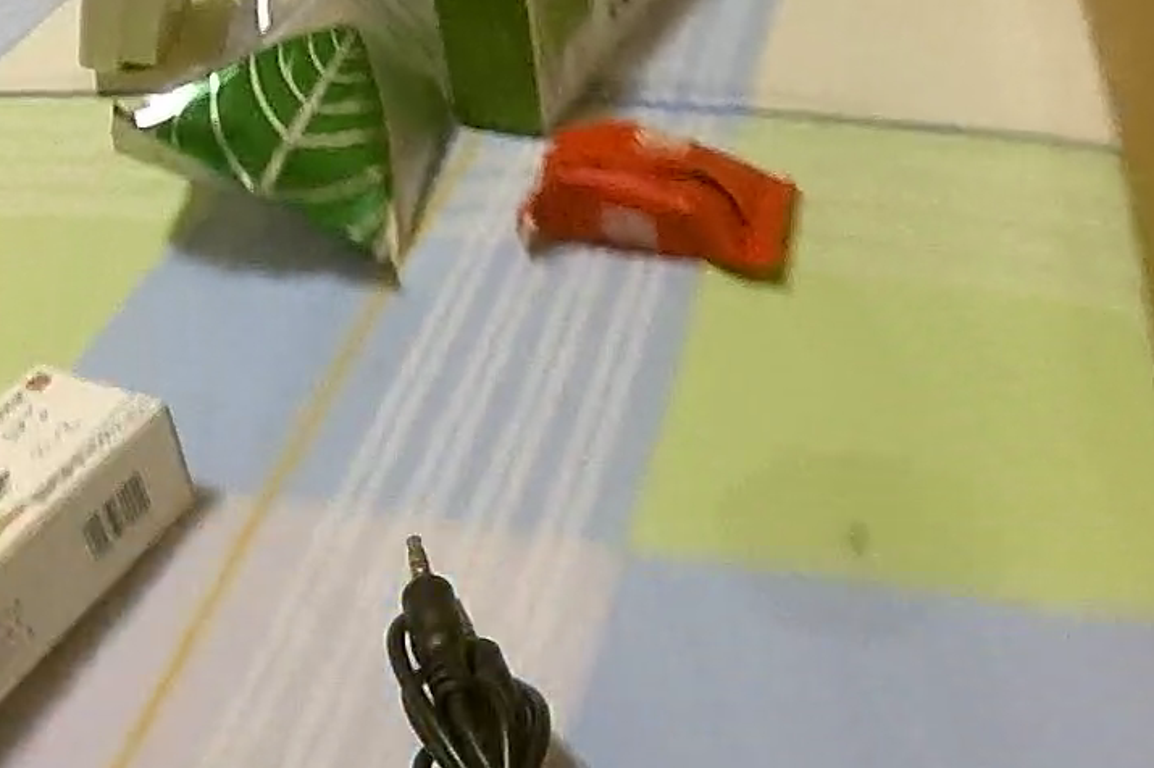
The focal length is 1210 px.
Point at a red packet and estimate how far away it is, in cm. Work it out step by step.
Position in the image: (633, 189)
Edge pixels: (541, 174), (793, 216)
Size in pixels = sqrt((793 - 541)^2 + (216 - 174)^2) = 255 px
Physical size ≈ 6.3 cm
Depth = focal length * physical size / size in pixels = 1210 * 6.3 / 255 = 29.9 cm
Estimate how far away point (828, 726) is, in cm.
20.0
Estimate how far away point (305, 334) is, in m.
0.28
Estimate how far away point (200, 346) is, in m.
0.29
